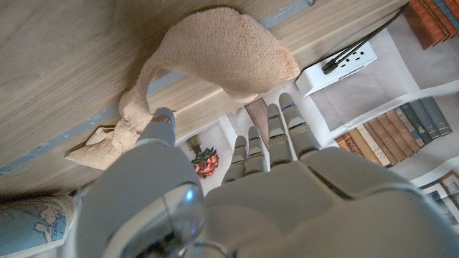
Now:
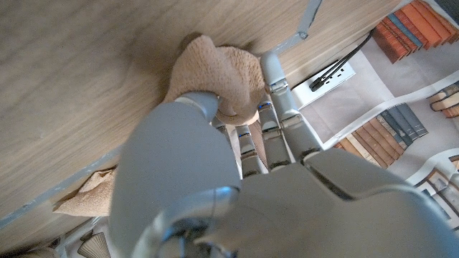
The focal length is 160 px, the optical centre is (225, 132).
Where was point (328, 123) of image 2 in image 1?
[339, 111]
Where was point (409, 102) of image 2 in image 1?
[436, 95]
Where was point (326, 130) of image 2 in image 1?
[336, 118]
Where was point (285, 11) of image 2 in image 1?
out of view
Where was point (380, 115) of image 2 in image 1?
[399, 108]
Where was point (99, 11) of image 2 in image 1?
out of view
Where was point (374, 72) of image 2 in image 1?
[401, 59]
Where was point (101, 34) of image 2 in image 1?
out of view
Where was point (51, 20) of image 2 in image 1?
out of view
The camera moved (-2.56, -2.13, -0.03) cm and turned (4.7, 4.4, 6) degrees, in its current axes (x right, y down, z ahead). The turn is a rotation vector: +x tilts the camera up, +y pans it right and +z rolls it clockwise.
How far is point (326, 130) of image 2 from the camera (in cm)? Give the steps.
Match in image 1: (336, 118)
Lens distortion: small
With the camera's turn undone = (336, 118) rotated by (-4.7, -4.4, -6) degrees = (317, 121)
Shift in x = 317 − 326 = -9 px, too small to triangulate
Depth ≈ 42.1 cm
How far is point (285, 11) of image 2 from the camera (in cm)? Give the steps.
Match in image 1: out of view, so can't triangulate
Depth ≈ 9.2 cm
